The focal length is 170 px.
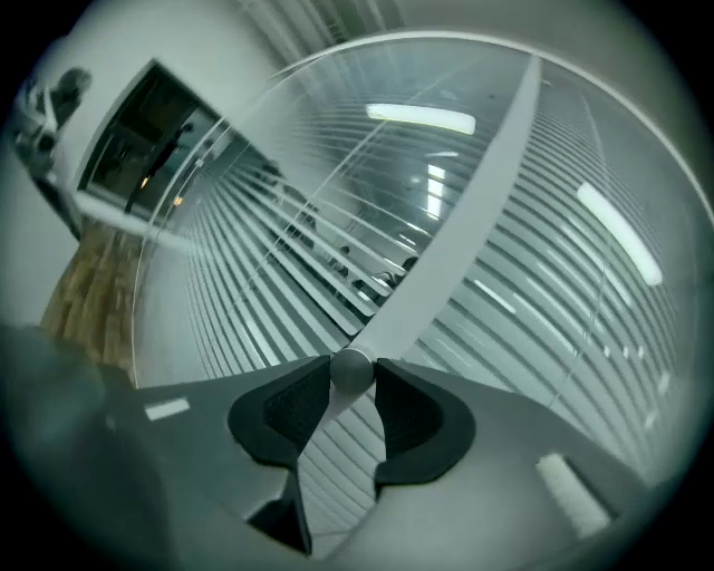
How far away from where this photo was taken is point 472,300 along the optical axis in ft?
0.405

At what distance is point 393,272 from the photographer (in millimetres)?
152

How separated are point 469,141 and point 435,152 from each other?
0.170 ft

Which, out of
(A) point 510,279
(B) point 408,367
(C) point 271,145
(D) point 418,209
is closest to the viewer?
(B) point 408,367

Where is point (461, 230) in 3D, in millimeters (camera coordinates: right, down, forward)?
(75, -37, 107)

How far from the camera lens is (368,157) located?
194mm

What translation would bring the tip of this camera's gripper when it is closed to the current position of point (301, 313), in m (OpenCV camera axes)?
(-0.052, -0.019, 0.064)

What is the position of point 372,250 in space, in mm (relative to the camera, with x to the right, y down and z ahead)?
(14, -31, 164)

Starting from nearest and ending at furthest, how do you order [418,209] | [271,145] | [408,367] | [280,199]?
[408,367] → [418,209] → [280,199] → [271,145]

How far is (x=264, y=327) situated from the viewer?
0.607ft

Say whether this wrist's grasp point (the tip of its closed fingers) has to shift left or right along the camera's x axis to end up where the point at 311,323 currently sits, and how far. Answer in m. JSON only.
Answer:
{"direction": "left", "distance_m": 0.039}

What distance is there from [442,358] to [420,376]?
69 millimetres

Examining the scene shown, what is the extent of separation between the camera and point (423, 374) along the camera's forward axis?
71 mm

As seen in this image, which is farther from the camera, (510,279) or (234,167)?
(234,167)

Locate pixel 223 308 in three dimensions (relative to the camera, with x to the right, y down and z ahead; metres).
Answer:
(-0.207, 0.041, 0.218)

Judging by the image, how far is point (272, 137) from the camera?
1.033 feet

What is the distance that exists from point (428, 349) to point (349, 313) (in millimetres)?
77

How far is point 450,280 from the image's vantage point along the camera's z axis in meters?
0.103

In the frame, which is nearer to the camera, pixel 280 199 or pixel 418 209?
pixel 418 209

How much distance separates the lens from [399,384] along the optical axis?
72 mm

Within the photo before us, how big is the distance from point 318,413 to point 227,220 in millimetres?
371

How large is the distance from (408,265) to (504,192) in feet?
0.340

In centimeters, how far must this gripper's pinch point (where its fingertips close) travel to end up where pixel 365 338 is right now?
2.0

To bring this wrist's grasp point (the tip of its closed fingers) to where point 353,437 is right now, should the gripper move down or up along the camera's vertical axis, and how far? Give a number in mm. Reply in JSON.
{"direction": "down", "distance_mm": 96}

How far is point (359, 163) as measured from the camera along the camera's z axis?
197 millimetres

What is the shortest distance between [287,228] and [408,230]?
0.513 feet

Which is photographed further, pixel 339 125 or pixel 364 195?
pixel 339 125
